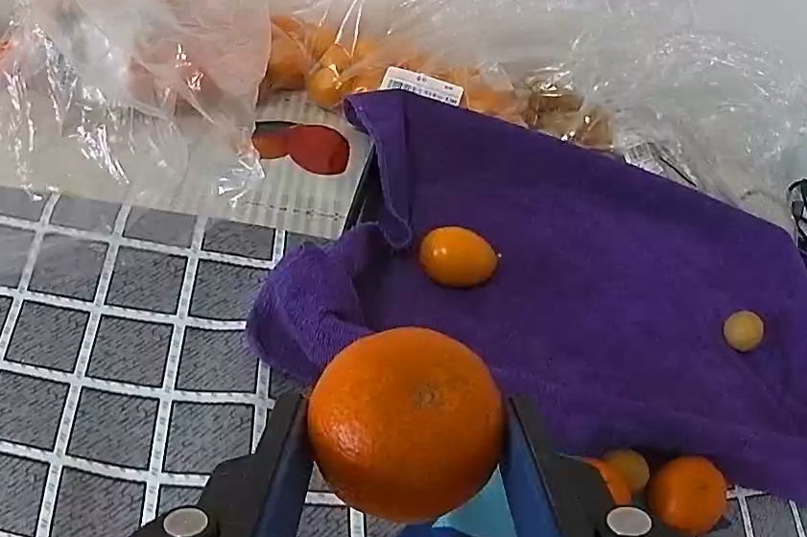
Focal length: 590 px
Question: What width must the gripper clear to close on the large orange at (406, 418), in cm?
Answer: Roughly 4 centimeters.

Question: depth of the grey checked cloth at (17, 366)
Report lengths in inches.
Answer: Roughly 9 inches.

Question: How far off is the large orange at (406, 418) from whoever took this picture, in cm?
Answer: Roughly 10 centimeters.

